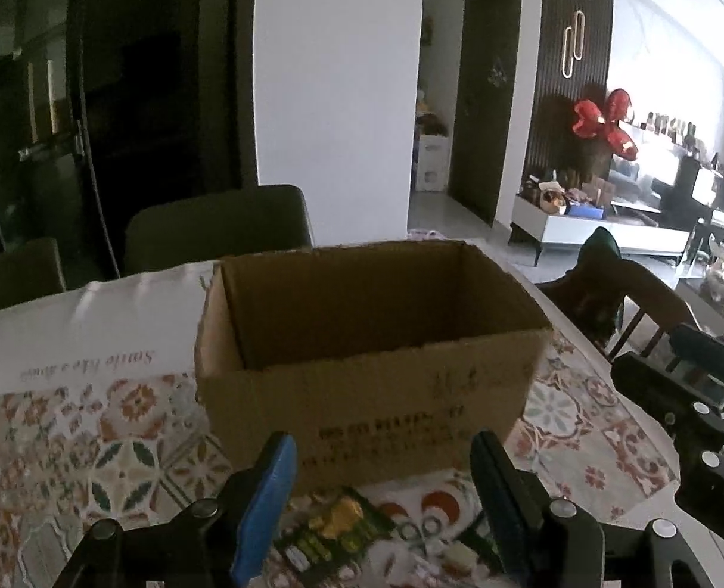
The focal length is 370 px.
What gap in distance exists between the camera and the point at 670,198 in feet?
8.31

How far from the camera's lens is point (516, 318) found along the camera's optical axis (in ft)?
0.87

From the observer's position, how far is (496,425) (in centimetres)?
26.4

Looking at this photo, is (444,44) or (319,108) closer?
(319,108)

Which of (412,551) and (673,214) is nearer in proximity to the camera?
(412,551)

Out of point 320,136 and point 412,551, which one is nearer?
point 412,551

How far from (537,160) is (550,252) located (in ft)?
2.20

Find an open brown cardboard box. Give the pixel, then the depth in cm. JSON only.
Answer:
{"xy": [370, 369], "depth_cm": 19.9}

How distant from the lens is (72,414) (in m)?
0.33

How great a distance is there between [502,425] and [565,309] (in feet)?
1.66

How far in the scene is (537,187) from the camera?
2.17m

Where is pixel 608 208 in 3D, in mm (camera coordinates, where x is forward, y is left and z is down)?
(2244, -1812, -710)

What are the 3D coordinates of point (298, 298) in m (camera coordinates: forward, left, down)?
(0.330, 0.057, 0.004)

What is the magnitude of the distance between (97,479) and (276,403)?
252mm

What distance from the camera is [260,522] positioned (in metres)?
0.08

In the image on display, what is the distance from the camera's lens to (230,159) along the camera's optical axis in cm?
132.6

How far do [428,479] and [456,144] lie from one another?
11.379 feet

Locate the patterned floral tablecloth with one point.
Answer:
(60,464)

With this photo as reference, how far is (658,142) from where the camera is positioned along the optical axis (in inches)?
86.40
